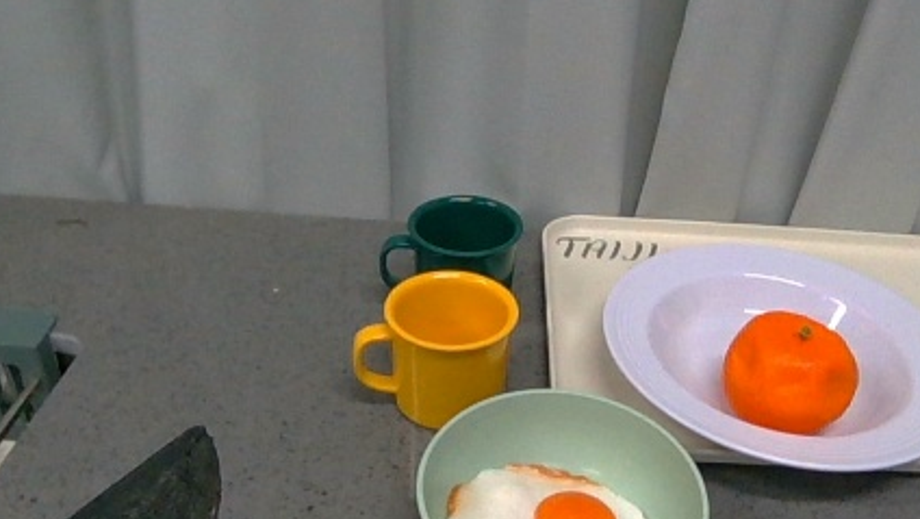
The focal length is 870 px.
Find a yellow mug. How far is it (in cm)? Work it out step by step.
Position in the image: (448, 322)
Edges: (398, 404), (491, 279)
Apparent span = √((491 - 398)² + (404 - 279)²) = 156 px
Physical span ≈ 9.3 cm
Distance = focal length × physical span / apparent span = 870 × 9.3 / 156 = 51.9 cm
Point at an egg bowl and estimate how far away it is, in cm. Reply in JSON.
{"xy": [573, 431], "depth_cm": 46.2}
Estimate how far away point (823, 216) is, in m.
0.710
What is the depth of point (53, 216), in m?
0.715
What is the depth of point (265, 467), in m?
0.482
